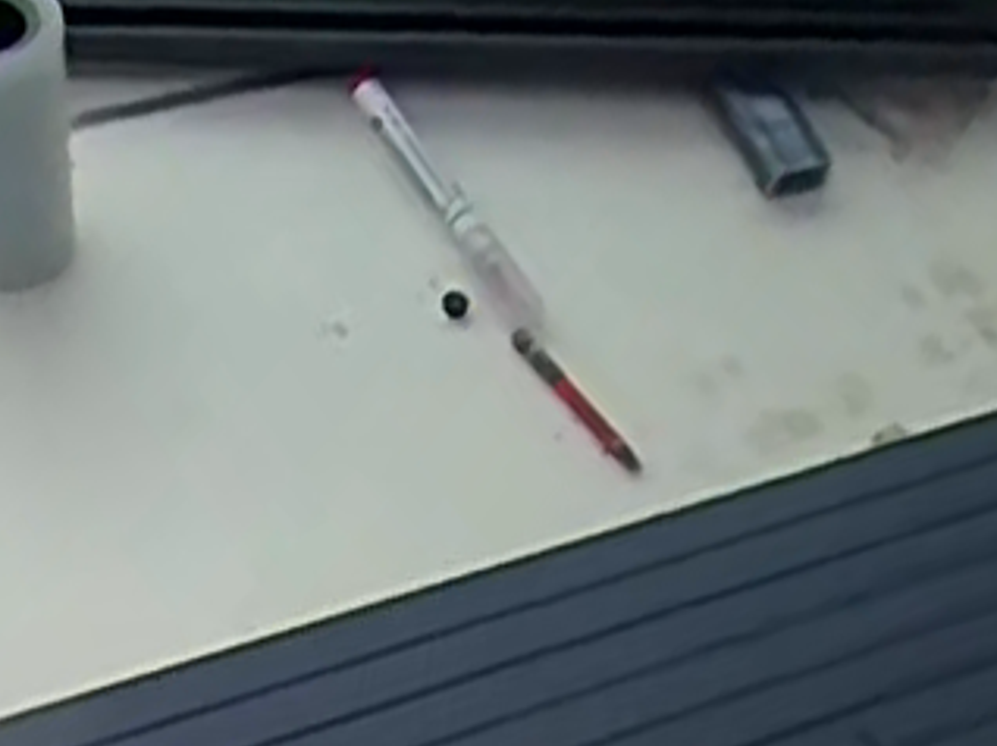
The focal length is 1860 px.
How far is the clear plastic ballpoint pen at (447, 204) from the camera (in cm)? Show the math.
Edge pixels: (359, 78), (539, 330)
Physical span across the line of sight ≈ 11.3 cm
Span in pixels = √((539 − 359)² + (330 − 78)²) = 310 px
Depth = focal length × physical span ÷ span in pixels = 1860 × 11.3 ÷ 310 = 67.8 cm
